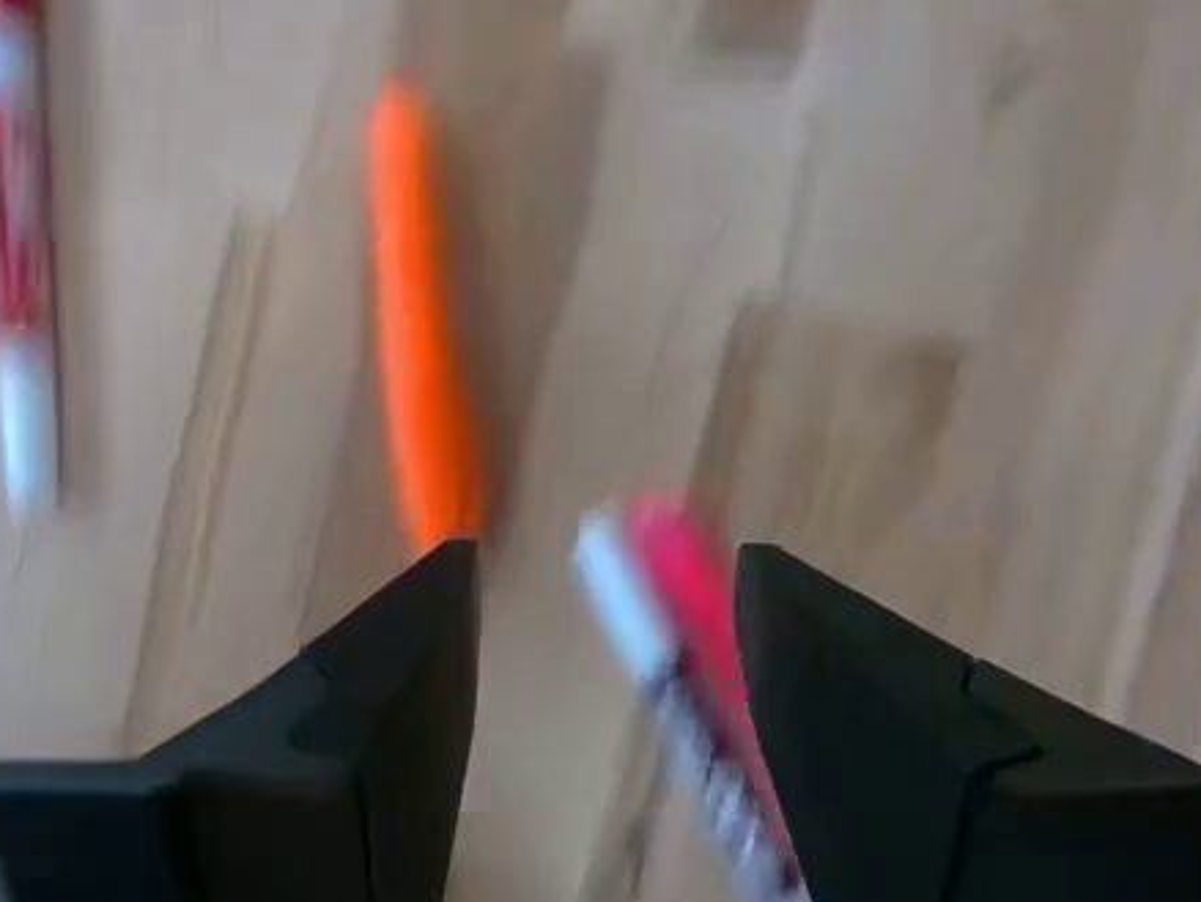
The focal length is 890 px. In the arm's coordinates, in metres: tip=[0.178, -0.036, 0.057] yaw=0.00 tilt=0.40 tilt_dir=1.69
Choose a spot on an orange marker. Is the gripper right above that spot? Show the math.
Orange marker: at (434, 442)
Spot straight below the gripper: (613, 553)
Offset right in the image: about -0.033 m
Offset up in the image: about 0.021 m
Image right, in the arm's axes = (cos(yaw), sin(yaw)) = (cos(0.00), sin(0.00)) = (1.000, 0.000)
Image up, in the arm's axes = (-sin(yaw), cos(yaw)) = (0.000, 1.000)
Move = offset right * image right + offset up * image up = -0.033 * (1.000, 0.000) + 0.021 * (0.000, 1.000) = (-0.033, 0.021) m
Target = tip + move = (0.178, -0.036) + (-0.033, 0.021) = (0.145, -0.015) m
Distance to move = sqrt((-0.033)^2 + 0.021^2) = 0.039 m
Lined up (within 0.02 m)? 0.039 >= 0.02, so no
